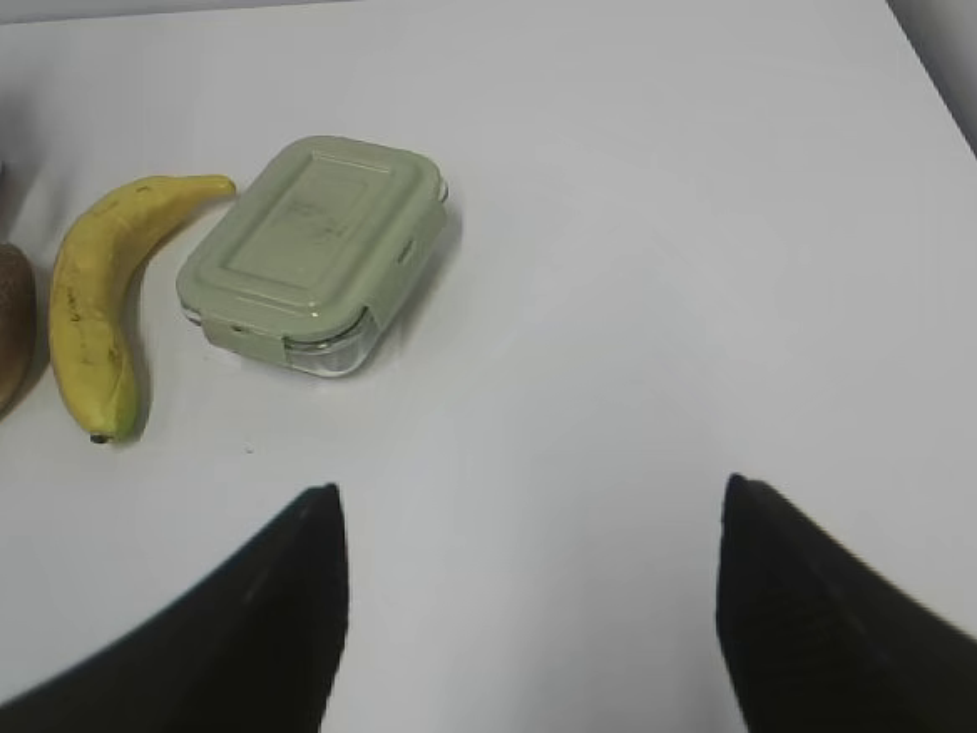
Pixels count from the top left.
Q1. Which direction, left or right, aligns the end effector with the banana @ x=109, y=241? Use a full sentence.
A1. In this image, the banana @ x=109, y=241 sits on the gripper's left.

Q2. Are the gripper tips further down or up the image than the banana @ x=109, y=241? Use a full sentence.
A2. In the image, the gripper tips appear further down.

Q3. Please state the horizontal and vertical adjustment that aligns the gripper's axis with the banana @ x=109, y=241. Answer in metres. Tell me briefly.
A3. It's 0.232m to the left and 0.054m down.

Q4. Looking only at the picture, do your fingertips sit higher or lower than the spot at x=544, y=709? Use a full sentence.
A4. The fingertips are higher in the picture.

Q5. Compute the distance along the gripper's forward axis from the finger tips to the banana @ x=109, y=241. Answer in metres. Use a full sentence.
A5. Measured along the approach axis, the fingertips are short of the banana @ x=109, y=241 by 0.364m.

